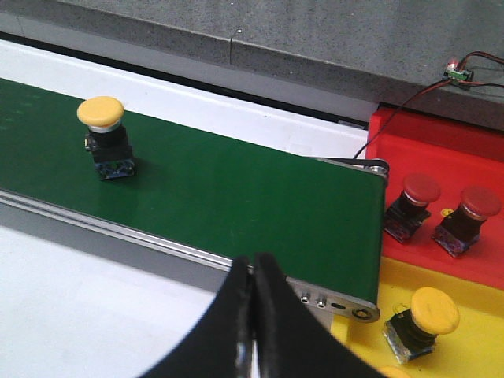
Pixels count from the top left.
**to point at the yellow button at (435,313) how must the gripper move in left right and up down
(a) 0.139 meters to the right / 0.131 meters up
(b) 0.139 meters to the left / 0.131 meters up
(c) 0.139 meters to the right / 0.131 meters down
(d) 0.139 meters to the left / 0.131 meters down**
(c) 0.139 meters to the right / 0.131 meters down

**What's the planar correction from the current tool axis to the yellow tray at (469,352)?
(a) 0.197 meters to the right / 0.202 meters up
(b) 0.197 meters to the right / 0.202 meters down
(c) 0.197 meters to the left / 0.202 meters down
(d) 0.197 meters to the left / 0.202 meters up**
(b) 0.197 meters to the right / 0.202 meters down

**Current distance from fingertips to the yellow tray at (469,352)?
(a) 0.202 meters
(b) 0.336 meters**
(b) 0.336 meters

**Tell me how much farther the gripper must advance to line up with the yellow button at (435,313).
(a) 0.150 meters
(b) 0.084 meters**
(a) 0.150 meters

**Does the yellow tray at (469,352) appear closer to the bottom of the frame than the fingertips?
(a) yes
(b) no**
(a) yes

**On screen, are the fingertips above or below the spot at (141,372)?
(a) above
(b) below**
(a) above

